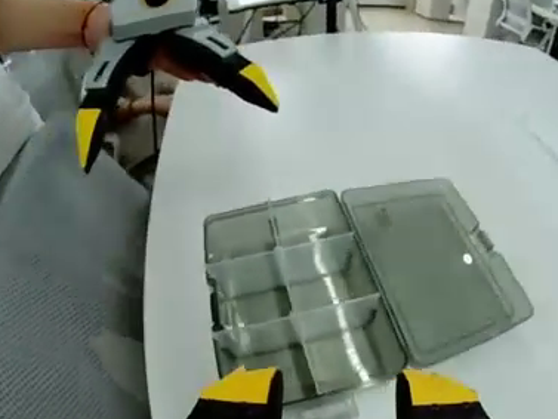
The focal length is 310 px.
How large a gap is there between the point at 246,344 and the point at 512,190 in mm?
337

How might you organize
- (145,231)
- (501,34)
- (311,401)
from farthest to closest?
(501,34) → (145,231) → (311,401)

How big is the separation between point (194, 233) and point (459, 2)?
5.007 meters

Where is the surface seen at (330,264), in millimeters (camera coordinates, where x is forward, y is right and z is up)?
(248, 41, -44)

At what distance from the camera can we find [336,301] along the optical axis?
23.9 cm

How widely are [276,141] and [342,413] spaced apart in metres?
0.325

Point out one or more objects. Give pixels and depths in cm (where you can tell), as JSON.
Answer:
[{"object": "box", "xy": [222, 313], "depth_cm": 21.9}, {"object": "grey mesh chair", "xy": [30, 360]}]

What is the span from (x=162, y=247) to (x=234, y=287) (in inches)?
4.10

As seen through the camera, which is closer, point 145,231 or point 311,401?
point 311,401

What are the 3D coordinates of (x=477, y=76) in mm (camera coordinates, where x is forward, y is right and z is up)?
(521, 400, 295)

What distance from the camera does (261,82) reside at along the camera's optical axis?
0.774 feet

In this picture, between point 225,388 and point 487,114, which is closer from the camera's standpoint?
point 225,388

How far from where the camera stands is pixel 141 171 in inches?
40.08

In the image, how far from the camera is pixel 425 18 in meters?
3.638

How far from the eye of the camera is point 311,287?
251 millimetres

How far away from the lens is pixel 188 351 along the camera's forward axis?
0.227 meters

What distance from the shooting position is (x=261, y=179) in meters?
0.352

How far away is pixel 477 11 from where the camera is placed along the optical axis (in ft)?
8.549
